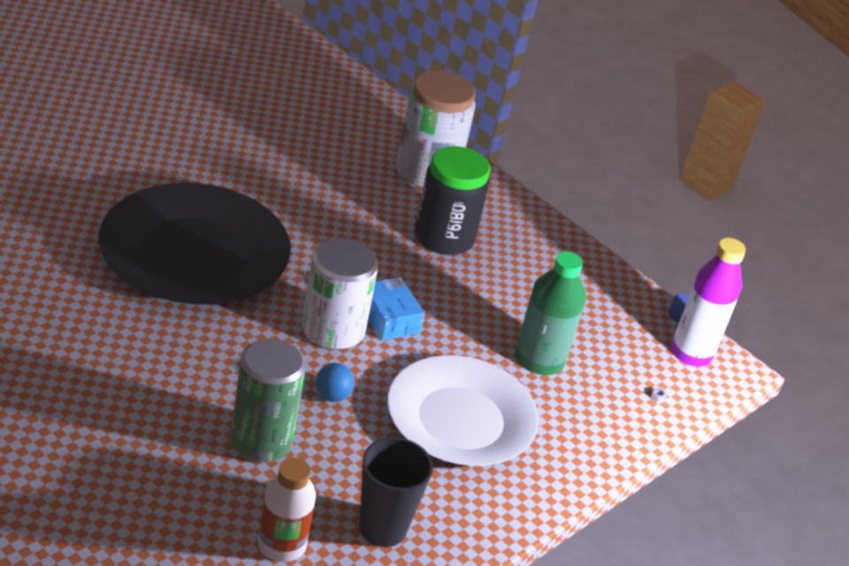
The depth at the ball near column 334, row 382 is 1.65 metres.
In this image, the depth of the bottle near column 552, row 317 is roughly 1.71 metres.
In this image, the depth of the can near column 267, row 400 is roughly 1.53 metres.
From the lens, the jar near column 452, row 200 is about 1.84 metres away.
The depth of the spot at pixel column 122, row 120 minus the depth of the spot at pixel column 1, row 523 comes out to 0.53 metres.
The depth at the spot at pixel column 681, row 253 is 3.52 metres.
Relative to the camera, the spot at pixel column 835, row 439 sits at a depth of 3.13 metres.
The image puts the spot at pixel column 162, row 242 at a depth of 1.83 metres.
